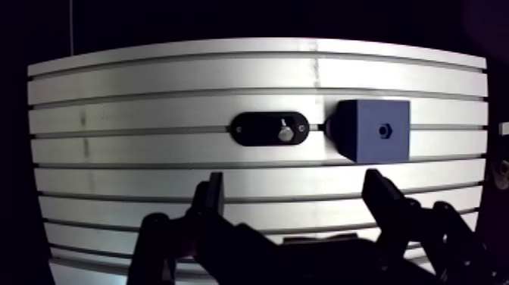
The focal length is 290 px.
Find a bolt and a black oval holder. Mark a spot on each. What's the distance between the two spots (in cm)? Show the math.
Bolt: pixel (285, 133), depth: about 33.8 cm
Black oval holder: pixel (254, 129), depth: about 37.7 cm
Difference across the image: about 3.6 cm
Depth difference = 37.7 - 33.8 = 3.9 cm
Straight-line distance = sqrt(difference across the image^2 + depth difference^2) = sqrt(3.6^2 + 3.9^2) = 5.3 cm
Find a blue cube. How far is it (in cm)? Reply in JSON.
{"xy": [374, 130], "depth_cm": 31.7}
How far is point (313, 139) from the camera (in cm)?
39.1
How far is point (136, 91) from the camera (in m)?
0.388
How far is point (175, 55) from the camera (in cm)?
38.2
